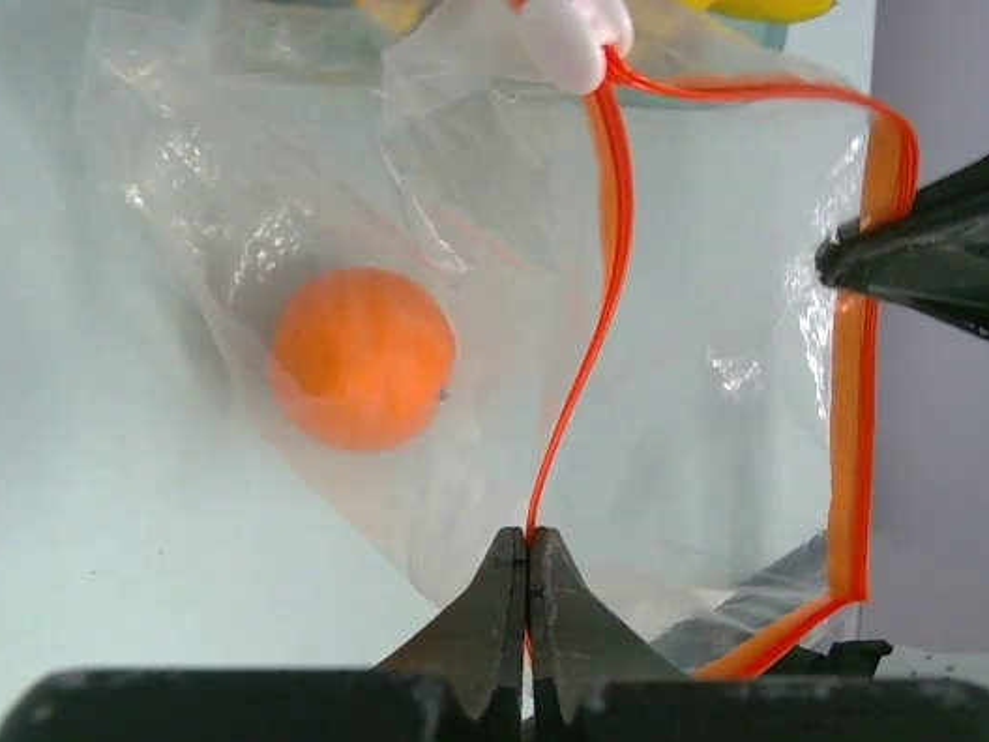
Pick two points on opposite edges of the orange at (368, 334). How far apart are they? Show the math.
Actual size: about 8.3 cm
Opposite edges: (332, 444), (390, 272)
Size in pixels = sqrt((390 - 332)^2 + (444 - 272)^2) = 182 px
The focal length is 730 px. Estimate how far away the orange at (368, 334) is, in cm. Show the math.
Depth = focal length * actual size / size in pixels = 730 * 8.3 / 182 = 33.3 cm
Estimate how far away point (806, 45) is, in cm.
62.7
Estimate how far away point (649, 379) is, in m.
0.528
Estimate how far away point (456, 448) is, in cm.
40.1
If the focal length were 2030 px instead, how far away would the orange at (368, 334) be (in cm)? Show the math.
Depth = focal length * actual size / size in pixels = 2030 * 8.3 / 182 = 92.6 cm
